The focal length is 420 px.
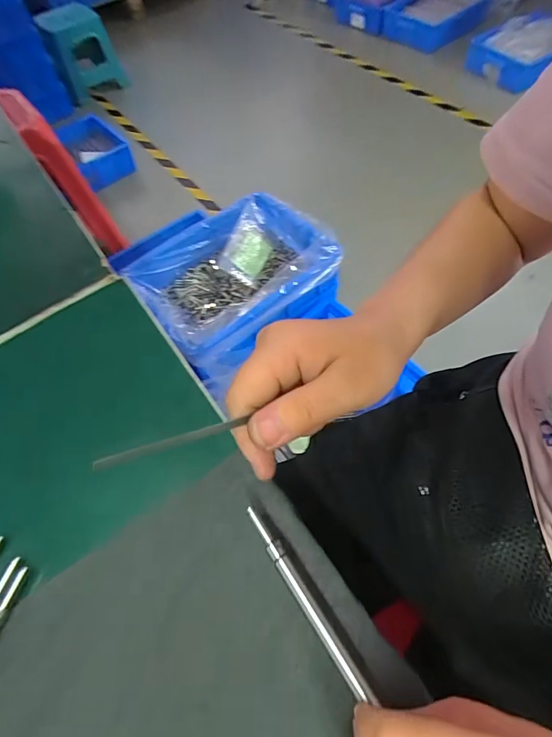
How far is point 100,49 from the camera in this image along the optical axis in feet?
5.013

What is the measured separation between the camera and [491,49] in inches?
59.95

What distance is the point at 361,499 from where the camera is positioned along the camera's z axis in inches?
15.79

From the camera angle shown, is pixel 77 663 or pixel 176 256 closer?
pixel 77 663

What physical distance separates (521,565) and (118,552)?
0.802 feet

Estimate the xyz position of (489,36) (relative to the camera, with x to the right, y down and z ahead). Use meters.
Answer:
(0.796, -1.236, 1.553)

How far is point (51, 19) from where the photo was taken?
1.328 meters

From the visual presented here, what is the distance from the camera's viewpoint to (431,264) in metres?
0.284

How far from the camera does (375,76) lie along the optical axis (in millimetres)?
1735

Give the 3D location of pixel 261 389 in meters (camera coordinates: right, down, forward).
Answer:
(-0.007, 0.010, 0.202)

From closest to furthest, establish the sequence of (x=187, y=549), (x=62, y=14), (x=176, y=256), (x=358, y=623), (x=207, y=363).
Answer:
(x=358, y=623) → (x=187, y=549) → (x=207, y=363) → (x=176, y=256) → (x=62, y=14)

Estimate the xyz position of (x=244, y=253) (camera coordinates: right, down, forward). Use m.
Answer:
(-0.072, -0.260, 0.939)

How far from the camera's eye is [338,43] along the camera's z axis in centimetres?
189.1

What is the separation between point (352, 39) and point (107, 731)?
2.345 m

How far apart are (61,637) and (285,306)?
0.718m

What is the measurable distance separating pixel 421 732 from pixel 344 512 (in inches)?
10.62

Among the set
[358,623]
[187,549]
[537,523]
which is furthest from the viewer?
[537,523]

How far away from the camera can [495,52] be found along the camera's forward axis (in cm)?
151.3

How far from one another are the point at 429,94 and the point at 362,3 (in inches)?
22.34

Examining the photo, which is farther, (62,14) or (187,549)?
(62,14)

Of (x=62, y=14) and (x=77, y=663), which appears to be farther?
(x=62, y=14)

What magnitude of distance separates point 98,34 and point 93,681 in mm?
1909

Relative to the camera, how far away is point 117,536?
22.2 centimetres
